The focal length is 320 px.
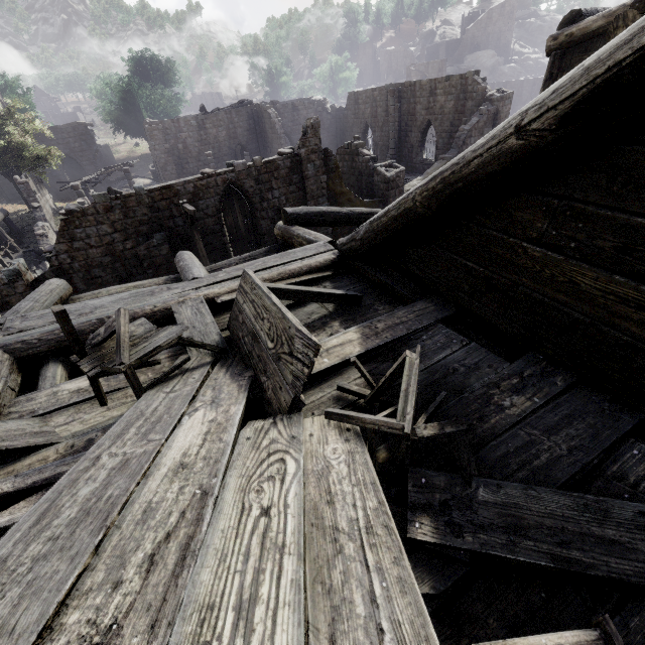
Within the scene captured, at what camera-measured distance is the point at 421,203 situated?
9.86 feet

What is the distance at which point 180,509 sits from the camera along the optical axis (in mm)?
1310

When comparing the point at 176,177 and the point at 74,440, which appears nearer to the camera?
the point at 74,440

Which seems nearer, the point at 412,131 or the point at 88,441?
the point at 88,441

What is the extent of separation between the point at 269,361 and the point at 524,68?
105502 millimetres

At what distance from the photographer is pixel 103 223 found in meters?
13.4

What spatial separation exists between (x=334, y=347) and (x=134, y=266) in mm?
14792

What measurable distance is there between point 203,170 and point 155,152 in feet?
62.6

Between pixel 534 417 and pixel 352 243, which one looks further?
pixel 352 243

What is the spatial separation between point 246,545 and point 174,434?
0.92m

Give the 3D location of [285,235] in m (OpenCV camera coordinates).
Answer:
(-0.76, -1.81, 6.70)

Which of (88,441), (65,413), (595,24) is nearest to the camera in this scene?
(88,441)

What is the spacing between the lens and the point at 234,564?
1.08m

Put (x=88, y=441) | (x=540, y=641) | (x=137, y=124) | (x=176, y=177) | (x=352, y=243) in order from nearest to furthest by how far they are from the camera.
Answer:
(x=540, y=641) < (x=88, y=441) < (x=352, y=243) < (x=176, y=177) < (x=137, y=124)

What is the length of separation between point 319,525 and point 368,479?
1.07 ft

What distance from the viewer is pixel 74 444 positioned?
104 inches

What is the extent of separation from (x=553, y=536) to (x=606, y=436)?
0.89 metres

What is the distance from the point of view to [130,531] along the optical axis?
1.21 meters

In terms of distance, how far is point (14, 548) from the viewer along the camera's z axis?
112 cm

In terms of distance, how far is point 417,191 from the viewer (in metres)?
3.05

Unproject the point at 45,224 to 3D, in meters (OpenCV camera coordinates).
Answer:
(-17.44, -6.19, 20.33)

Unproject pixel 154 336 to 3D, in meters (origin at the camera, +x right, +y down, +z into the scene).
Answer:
(-1.41, 0.11, 2.70)

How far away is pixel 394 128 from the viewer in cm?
2958
